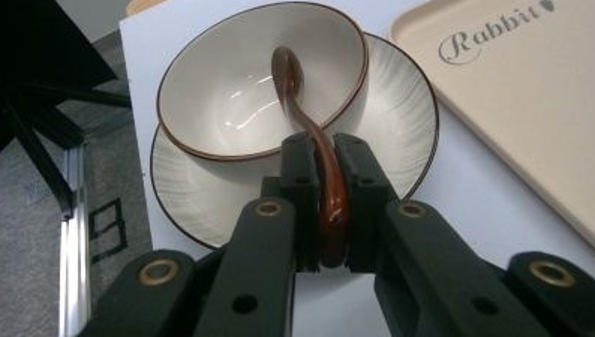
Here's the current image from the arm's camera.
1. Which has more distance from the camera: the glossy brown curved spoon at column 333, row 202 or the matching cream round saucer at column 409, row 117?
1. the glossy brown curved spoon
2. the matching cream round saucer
2
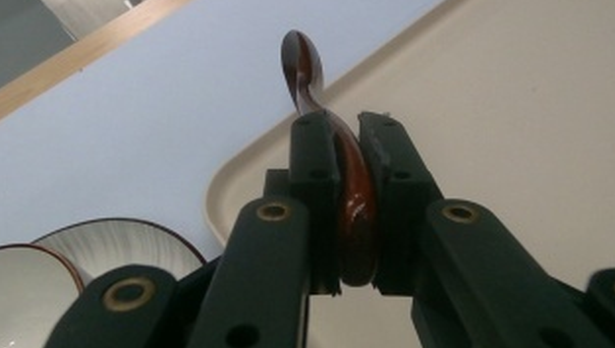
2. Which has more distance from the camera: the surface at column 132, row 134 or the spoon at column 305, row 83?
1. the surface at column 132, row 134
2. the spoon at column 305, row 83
1
